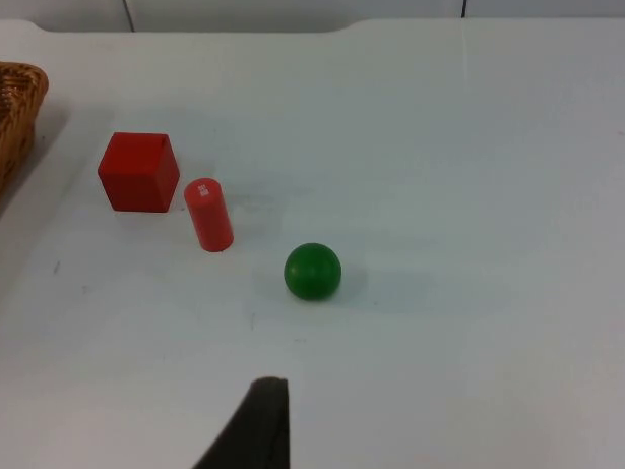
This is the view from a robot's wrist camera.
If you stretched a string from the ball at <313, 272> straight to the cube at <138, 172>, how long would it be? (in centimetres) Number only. 17.2
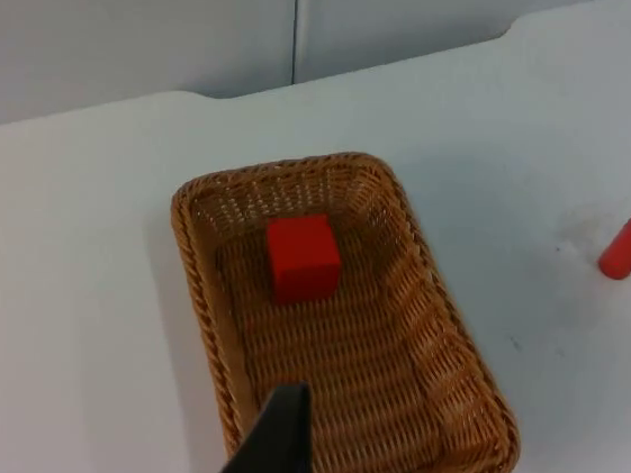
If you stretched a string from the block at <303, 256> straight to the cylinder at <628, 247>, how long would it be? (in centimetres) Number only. 27.8
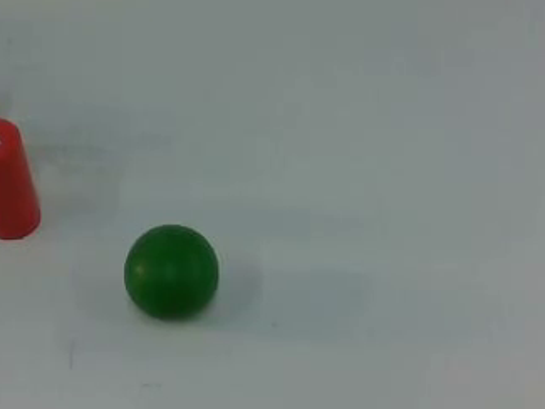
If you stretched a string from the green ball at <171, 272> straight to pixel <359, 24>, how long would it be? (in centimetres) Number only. 23.9
